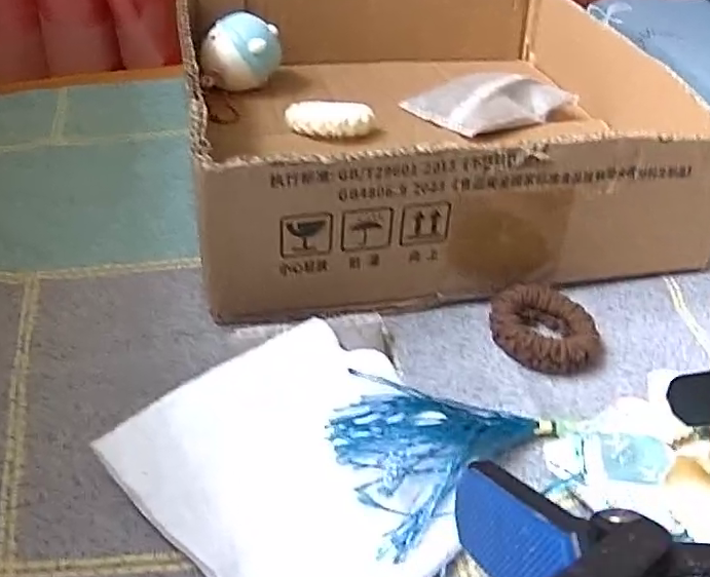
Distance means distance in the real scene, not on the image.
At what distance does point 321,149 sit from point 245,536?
0.733 feet

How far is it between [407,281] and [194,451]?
0.124 m

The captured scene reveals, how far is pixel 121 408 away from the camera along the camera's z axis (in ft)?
0.906

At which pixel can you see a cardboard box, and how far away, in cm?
(474,223), 31.2 cm

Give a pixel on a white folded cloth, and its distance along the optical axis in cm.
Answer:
(268,501), 23.6 cm

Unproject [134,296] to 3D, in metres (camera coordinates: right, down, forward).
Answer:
(-0.097, 0.003, 0.327)

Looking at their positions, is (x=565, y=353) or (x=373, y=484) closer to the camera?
(x=373, y=484)

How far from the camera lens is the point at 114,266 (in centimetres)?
34.1

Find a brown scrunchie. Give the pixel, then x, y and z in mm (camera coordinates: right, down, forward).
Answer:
[544,325], at (84, 16, 333)

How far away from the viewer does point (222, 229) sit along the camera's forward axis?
0.285 meters

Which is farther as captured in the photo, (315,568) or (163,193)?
(163,193)

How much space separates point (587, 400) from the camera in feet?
0.994

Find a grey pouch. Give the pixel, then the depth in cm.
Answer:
(482,101), 42.4 cm

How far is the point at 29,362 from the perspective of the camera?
289 millimetres

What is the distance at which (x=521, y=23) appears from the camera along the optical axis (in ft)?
1.735

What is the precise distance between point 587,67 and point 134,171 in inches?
11.44

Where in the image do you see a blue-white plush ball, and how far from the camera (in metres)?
(237, 50), 0.431 metres

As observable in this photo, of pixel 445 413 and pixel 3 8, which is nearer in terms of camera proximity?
pixel 445 413

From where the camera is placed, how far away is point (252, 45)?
1.418 ft

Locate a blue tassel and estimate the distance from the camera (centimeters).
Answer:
(410,437), 25.1 centimeters

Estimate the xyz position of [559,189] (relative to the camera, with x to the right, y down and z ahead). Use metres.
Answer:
(0.087, -0.041, 0.312)

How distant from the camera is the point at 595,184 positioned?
12.43 inches

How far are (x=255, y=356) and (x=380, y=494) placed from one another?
0.219 feet
